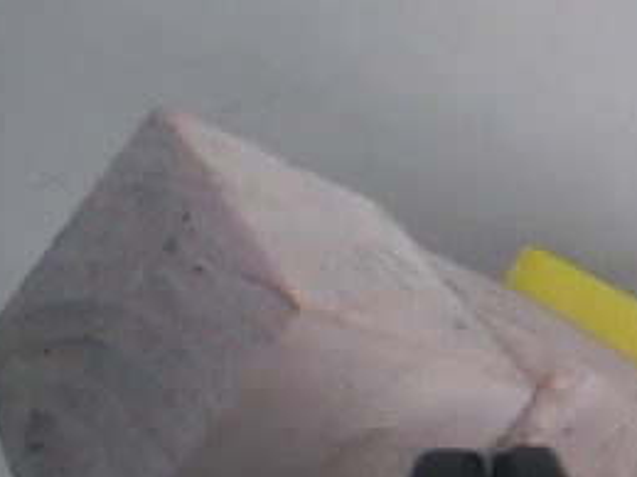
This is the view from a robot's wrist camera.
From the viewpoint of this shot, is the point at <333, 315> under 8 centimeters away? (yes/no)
no
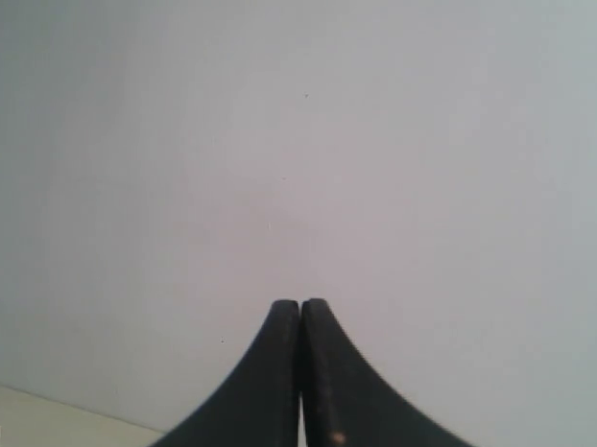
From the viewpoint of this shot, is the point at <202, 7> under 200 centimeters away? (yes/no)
yes
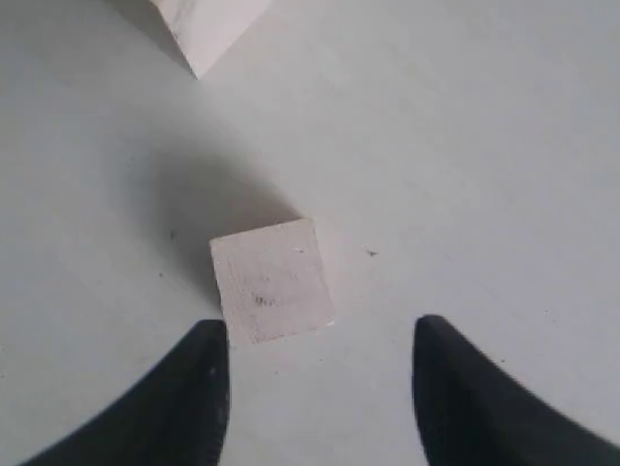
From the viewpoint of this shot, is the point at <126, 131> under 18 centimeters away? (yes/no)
no
